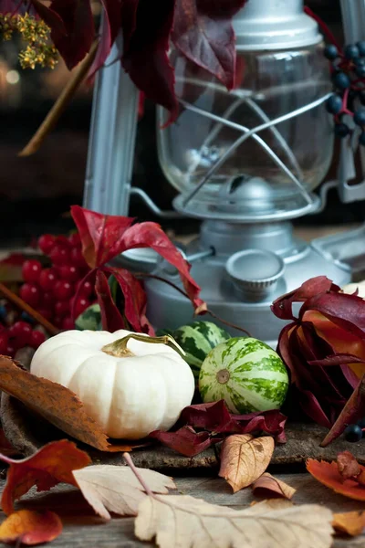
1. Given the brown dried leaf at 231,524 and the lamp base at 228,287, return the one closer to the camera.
Going with the brown dried leaf.
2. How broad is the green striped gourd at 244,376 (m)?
I'd say 0.048m.
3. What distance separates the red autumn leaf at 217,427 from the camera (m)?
It's 0.660m away.
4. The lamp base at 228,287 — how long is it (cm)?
Approximately 12.9cm.
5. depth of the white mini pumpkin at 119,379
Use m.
Looks like 0.645m.
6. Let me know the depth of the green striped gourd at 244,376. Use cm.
About 67.5cm.
